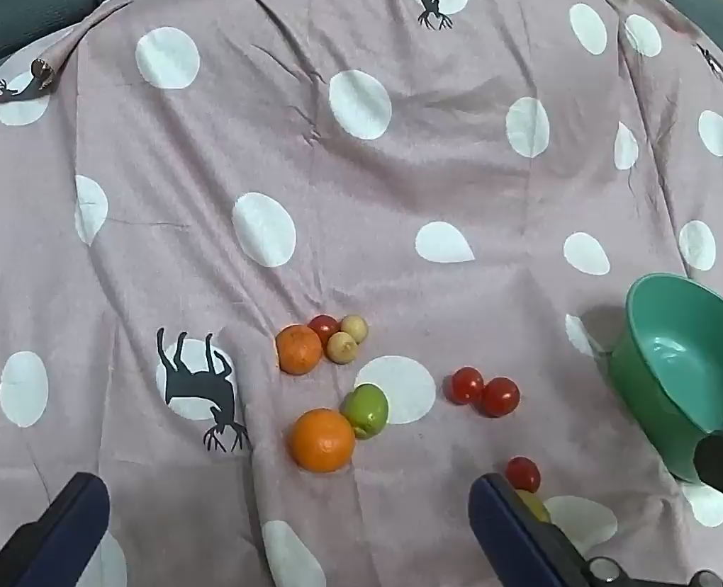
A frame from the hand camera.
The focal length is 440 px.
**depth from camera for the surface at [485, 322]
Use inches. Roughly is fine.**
Roughly 16 in.

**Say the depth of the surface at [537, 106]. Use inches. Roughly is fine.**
Looks like 17 in.

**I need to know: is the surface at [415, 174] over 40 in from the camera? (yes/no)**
No.

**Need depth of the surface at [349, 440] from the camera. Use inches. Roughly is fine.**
About 11 in from the camera.

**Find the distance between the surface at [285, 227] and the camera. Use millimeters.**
398 mm from the camera.

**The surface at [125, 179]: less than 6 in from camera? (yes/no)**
No.

